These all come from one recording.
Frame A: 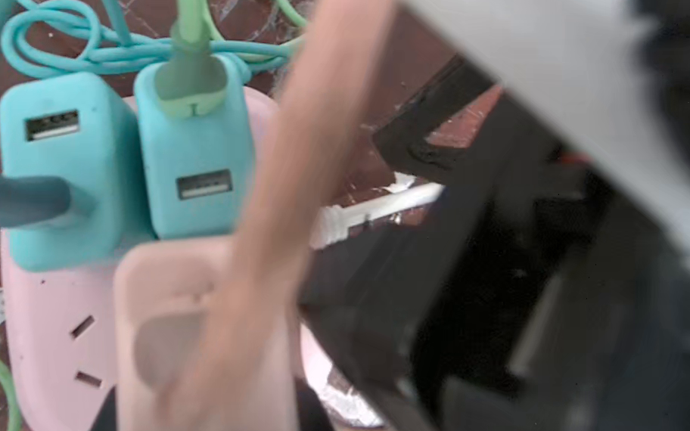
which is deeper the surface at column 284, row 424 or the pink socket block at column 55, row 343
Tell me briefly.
The pink socket block at column 55, row 343, I'd say.
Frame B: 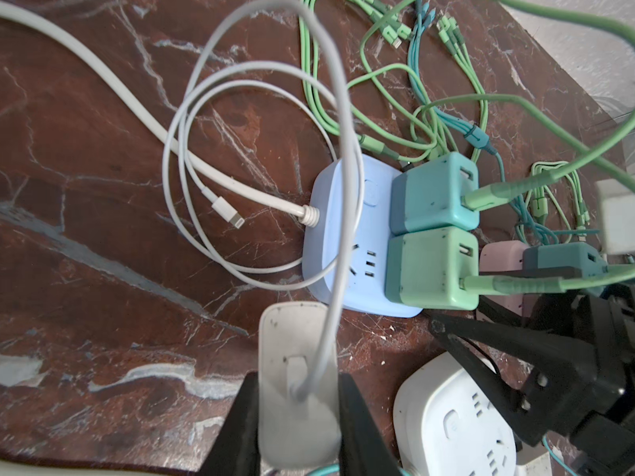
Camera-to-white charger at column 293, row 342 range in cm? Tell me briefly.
About 9.0 cm.
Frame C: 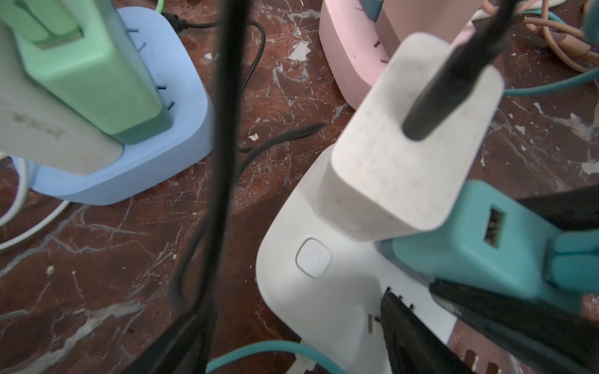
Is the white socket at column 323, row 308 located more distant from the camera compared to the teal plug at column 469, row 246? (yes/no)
Yes
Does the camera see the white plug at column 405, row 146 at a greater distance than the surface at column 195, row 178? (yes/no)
No
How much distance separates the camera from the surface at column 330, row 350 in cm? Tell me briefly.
I'd estimate 9.6 cm.
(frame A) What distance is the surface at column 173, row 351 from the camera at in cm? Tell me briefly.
About 7.2 cm.
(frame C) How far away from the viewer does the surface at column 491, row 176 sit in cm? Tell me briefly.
15.3 cm.
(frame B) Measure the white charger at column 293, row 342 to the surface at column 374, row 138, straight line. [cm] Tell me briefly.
Somewhere around 19.7 cm.
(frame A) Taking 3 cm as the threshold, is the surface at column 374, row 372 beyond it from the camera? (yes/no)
Yes
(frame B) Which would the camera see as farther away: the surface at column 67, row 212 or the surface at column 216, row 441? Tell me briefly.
The farther one is the surface at column 67, row 212.
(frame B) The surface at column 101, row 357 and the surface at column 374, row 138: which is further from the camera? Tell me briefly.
I think the surface at column 374, row 138.
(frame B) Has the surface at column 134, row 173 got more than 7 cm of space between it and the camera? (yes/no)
Yes
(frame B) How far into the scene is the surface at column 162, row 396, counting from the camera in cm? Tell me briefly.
Estimated at 13.4 cm.
